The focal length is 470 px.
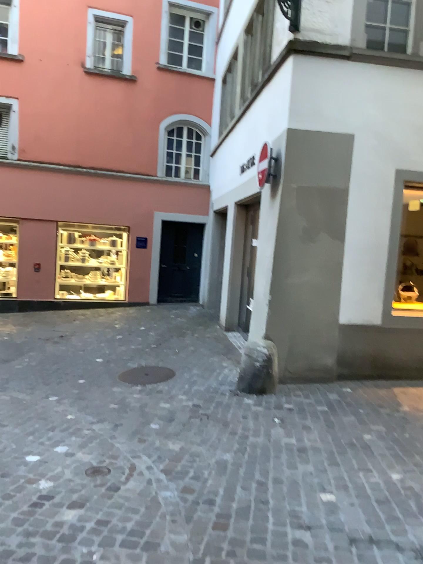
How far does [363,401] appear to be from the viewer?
15.6 ft

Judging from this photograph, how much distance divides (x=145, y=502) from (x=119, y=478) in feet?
1.14

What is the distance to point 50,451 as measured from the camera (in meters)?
3.37

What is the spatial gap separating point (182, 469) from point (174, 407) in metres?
1.28

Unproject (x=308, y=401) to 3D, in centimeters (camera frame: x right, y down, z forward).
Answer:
(98, 125, 472)

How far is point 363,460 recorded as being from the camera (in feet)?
11.0

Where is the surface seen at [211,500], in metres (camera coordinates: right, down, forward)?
(0.01, 1.33, 2.79)

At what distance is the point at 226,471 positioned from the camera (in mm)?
3156

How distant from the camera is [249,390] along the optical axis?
4.91 metres

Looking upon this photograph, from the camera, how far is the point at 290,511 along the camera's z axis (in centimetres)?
268

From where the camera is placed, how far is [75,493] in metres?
2.77

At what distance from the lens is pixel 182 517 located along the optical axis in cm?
259

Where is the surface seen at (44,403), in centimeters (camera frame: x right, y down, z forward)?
(-158, 121, 447)

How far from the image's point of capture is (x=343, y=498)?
284cm
